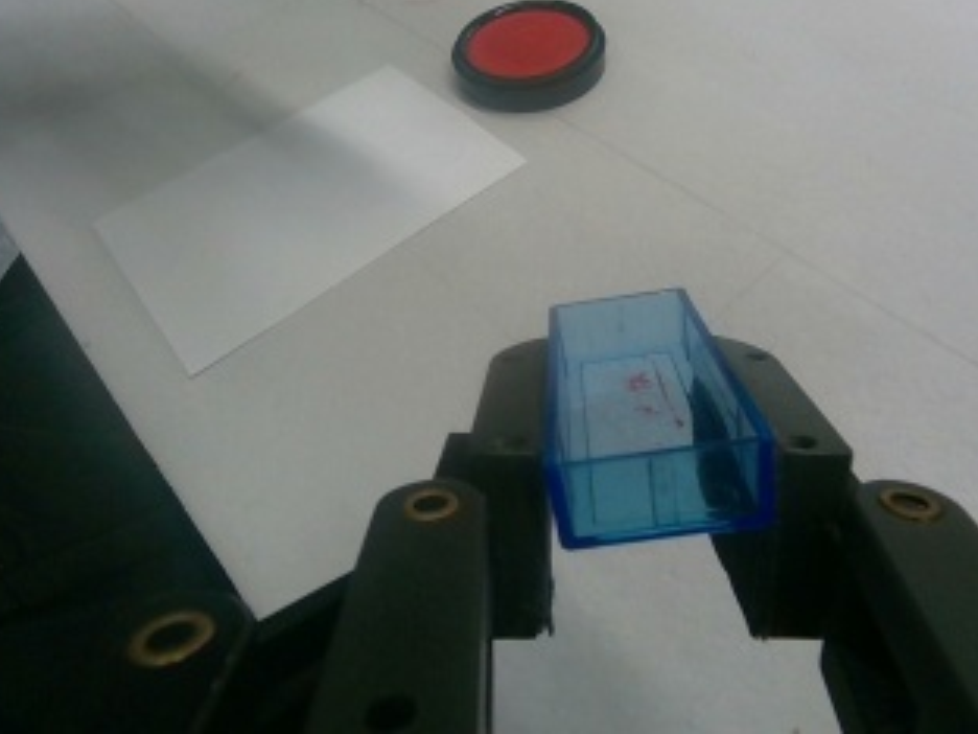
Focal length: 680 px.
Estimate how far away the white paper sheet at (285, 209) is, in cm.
27.6
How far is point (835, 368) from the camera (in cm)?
21.1
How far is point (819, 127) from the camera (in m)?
0.275
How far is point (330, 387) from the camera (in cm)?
22.2
